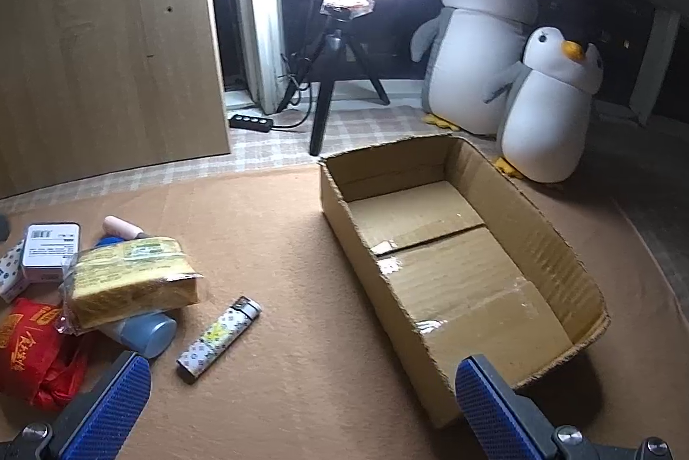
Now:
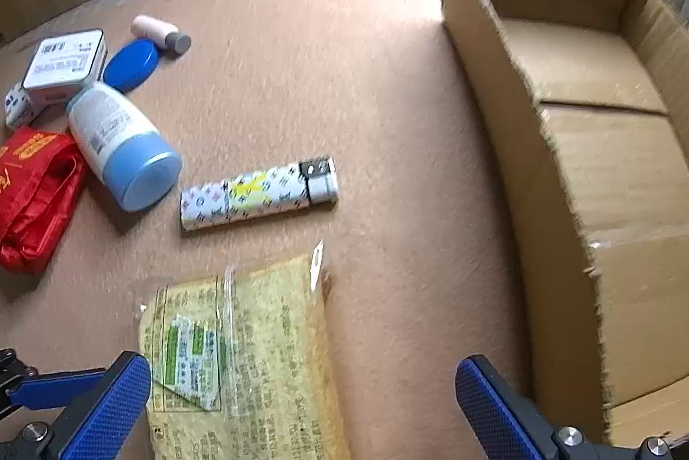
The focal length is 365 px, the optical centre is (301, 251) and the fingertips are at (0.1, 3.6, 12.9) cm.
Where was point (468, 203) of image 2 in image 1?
[355, 324]
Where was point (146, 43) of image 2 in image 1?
[116, 239]
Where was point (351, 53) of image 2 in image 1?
[268, 246]
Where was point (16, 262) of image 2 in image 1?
[50, 403]
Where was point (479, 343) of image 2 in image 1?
[381, 395]
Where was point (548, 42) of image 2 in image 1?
[392, 207]
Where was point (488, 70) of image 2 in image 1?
[354, 246]
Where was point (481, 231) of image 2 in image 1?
[366, 338]
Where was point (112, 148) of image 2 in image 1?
[124, 318]
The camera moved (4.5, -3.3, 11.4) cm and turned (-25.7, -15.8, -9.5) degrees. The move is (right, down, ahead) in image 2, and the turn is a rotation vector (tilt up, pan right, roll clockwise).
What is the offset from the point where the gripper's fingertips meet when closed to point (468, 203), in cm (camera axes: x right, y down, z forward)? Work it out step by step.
In image 1: (355, 324)
Lens distortion: too large to triangulate
Depth ≈ 16.1 cm
Right of the camera ≈ 8.0 cm
Down from the camera ≈ -2.3 cm
From the fingertips = (right, down, depth) - fingertips = (8.0, -2.3, 16.1) - (0.1, 3.6, 12.9) = (7.9, -5.9, 3.2) cm
Between the fingers? no
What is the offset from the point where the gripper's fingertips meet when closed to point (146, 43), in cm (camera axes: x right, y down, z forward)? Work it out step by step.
In image 1: (116, 239)
Lens distortion: too large to triangulate
Depth ≈ 23.6 cm
Right of the camera ≈ -12.3 cm
Down from the camera ≈ -16.4 cm
From the fingertips = (right, down, depth) - fingertips = (-12.3, -16.4, 23.6) - (0.1, 3.6, 12.9) = (-12.4, -20.0, 10.7) cm
Between the fingers? no
